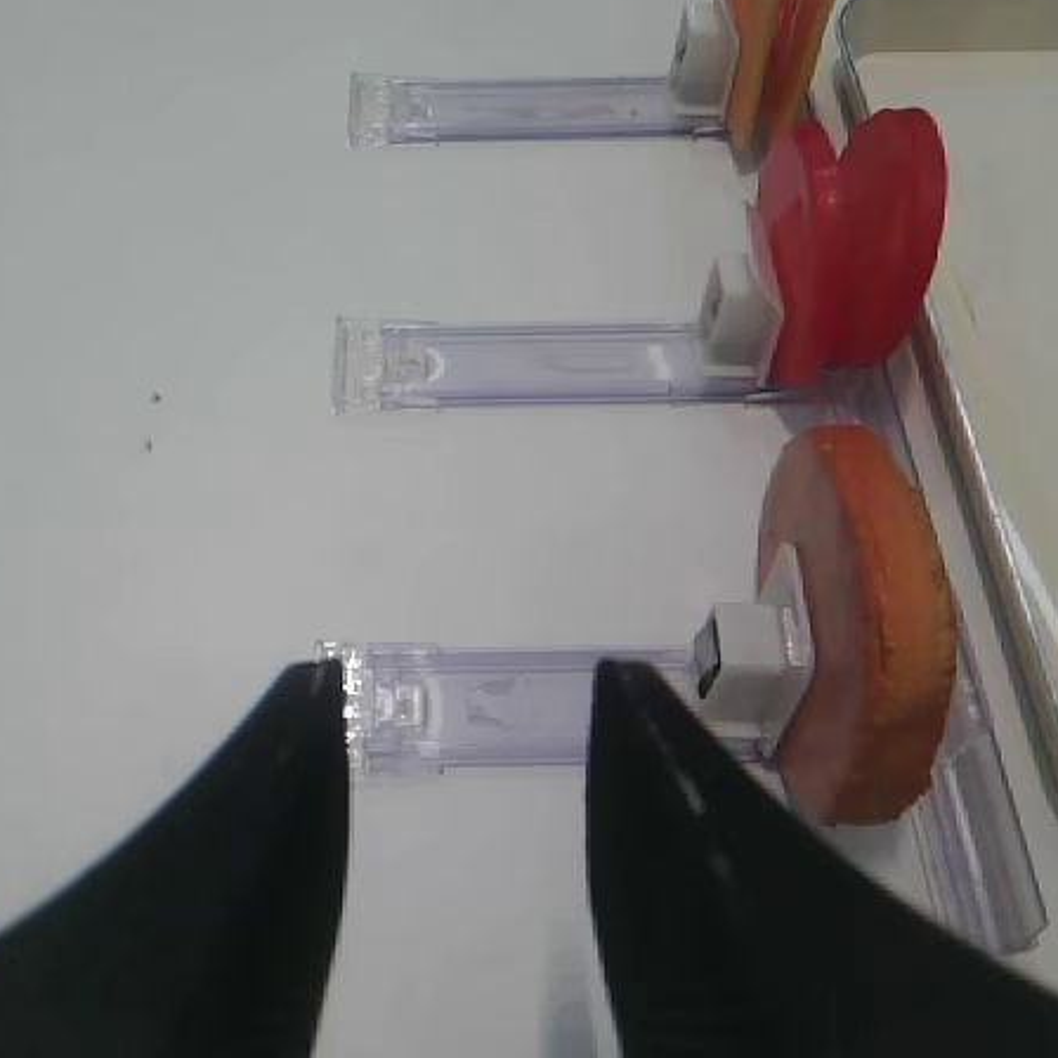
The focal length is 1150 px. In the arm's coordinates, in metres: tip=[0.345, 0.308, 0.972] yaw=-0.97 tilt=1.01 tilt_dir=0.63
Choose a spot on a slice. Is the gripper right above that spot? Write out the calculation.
Slice: pixel (860, 745)
Going straight down, the gripper lands at: (505, 1046)
Offset right in the image ~ 0.079 m
Offset up in the image ~ 0.046 m
Image right, in the arm's axes = (cos(yaw), sin(yaw)) = (cos(-0.97), sin(-0.97)) = (0.565, -0.825)
Image up, in the arm's axes = (-sin(yaw), cos(yaw)) = (0.825, 0.565)
Move = offset right * image right + offset up * image up = 0.079 * (0.565, -0.825) + 0.046 * (0.825, 0.565) = (0.083, -0.039) m
Target = tip + move = (0.345, 0.308) + (0.083, -0.039) = (0.428, 0.269) m
Distance to move = sqrt(0.083**2 + (-0.039)**2) = 0.092 m
Lined up (within 0.02 m)? 0.092 >= 0.02, so no
